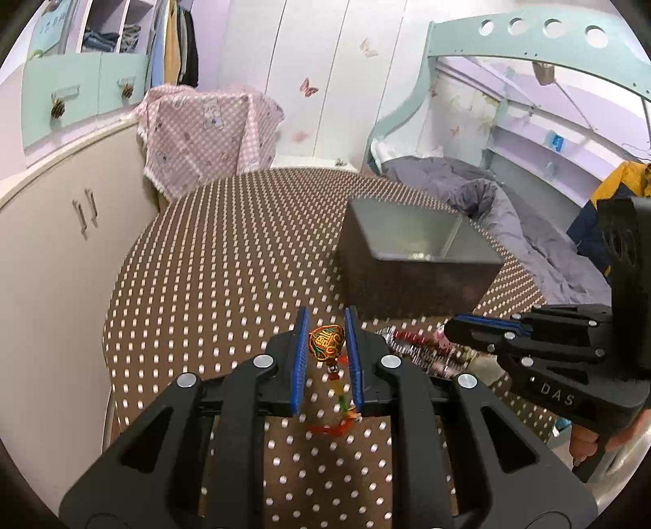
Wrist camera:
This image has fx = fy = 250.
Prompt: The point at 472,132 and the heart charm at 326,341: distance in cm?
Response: approx. 224.1 cm

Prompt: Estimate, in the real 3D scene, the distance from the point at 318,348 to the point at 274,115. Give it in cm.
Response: approx. 140.7 cm

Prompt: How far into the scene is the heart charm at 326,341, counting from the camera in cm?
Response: approx. 11.6 cm

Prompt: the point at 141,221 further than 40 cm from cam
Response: yes

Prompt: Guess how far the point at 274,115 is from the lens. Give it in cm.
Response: approx. 123.3 cm

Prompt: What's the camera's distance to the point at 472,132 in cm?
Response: approx. 167.9 cm

